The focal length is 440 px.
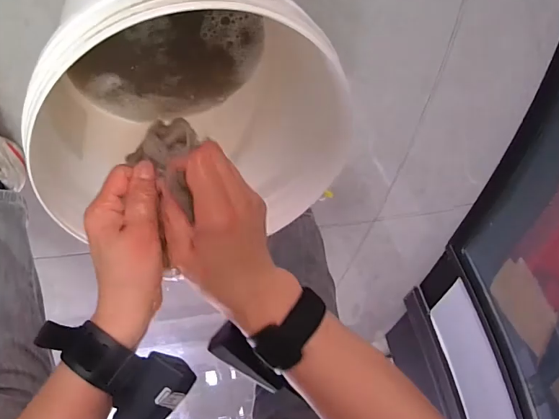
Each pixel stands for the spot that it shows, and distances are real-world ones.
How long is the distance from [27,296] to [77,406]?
0.21 metres

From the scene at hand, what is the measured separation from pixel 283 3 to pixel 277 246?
0.38m

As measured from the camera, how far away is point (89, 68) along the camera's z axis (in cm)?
43.2

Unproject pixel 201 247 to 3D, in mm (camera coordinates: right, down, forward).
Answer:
(-52, 25, 291)

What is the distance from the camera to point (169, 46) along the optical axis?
449mm

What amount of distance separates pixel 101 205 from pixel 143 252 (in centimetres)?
4.7

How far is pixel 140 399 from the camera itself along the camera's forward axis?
0.26 metres

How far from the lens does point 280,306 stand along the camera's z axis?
0.31 meters

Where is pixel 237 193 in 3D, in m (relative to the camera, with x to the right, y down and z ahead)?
(-0.029, -0.011, 0.302)

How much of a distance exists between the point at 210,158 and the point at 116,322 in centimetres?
12.8

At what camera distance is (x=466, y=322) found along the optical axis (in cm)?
110.7

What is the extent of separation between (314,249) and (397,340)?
1.06 meters

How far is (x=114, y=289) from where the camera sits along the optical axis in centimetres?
27.7

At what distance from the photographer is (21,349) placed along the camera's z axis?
1.163 feet

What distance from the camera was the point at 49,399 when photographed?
257 mm

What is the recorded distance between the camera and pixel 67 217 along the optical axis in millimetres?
335

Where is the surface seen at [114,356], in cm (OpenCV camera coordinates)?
(-10.7, 10.1, 27.4)
